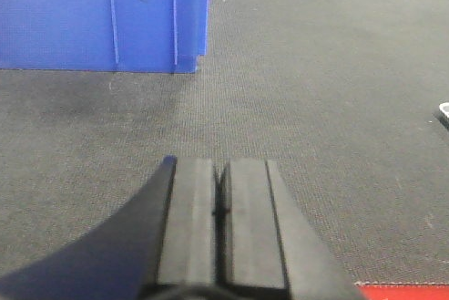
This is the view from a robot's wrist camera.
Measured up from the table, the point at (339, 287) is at 150 mm.
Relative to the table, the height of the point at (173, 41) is 40 mm.
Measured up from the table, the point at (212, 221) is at 146 mm.
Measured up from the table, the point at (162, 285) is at 151 mm.
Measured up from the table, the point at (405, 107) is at 0 mm.
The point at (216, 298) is 148 mm above the table.
